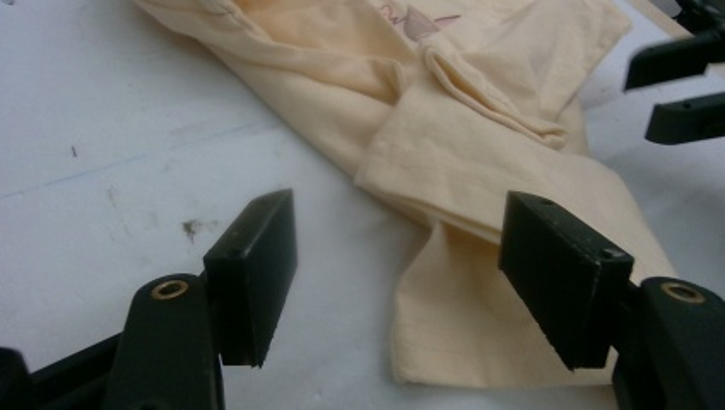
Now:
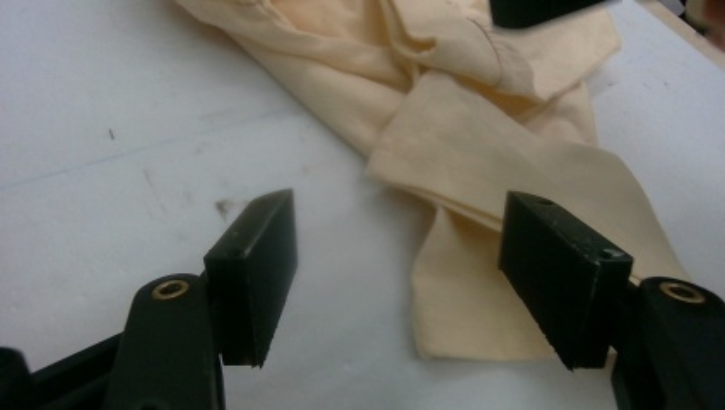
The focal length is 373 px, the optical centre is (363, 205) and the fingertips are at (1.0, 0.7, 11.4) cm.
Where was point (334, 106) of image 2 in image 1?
[312, 119]
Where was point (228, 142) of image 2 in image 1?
[198, 158]
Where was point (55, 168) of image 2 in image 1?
[10, 188]
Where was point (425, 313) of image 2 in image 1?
[405, 335]
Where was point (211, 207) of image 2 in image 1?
[178, 228]
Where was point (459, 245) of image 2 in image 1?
[447, 263]
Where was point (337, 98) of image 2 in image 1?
[315, 110]
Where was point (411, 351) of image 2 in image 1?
[385, 378]
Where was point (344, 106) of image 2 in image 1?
[323, 119]
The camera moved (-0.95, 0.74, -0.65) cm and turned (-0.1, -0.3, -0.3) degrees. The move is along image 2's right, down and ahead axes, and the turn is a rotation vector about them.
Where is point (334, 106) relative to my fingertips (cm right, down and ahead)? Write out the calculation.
Same point in image 1: (312, 119)
Lens distortion: small
With the camera's turn undone = (312, 119) rotated by (0.1, 0.3, 0.3) degrees = (314, 118)
Parallax in x = 314 - 334 = -20 px
Pixels from centre = 314 - 363 = -49 px
Depth = (focal length · move right - pixels from centre · move ahead) / parallax = (373 · (-0.95) - (-49) · (-0.65)) / (-20) = (-354.35 - 31.85) / (-20) = -386.2 / (-20) = 19.3 cm
Right of the camera = (x - centre x) · depth / focal length = (334 - 363) · 19.3 / 373 = -1.5 cm
Down from the camera = (y - centre y) · depth / focal length = (106 - 205) · 19.3 / 373 = -5.1 cm
Offset = (right, down, depth) - fingertips = (-1.5, -5.1, 19.3) - (1.0, 0.7, 11.4) = (-2.5, -5.8, 7.9) cm
Between the fingers? no
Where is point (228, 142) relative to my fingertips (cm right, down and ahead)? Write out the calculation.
Same point in image 1: (198, 158)
Lens distortion: small
With the camera's turn undone = (198, 158) rotated by (0.1, 0.3, 0.3) degrees = (201, 157)
Parallax in x = 201 - 228 = -27 px
Pixels from centre = 201 - 363 = -162 px
Depth = (focal length · move right - pixels from centre · move ahead) / parallax = (373 · (-0.95) - (-162) · (-0.65)) / (-27) = (-354.35 - 105.3) / (-27) = -459.65 / (-27) = 17.0 cm
Right of the camera = (x - centre x) · depth / focal length = (228 - 363) · 17.0 / 373 = -6.2 cm
Down from the camera = (y - centre y) · depth / focal length = (142 - 205) · 17.0 / 373 = -2.9 cm
Offset = (right, down, depth) - fingertips = (-6.2, -2.9, 17.0) - (1.0, 0.7, 11.4) = (-7.2, -3.6, 5.6) cm
Between the fingers? no
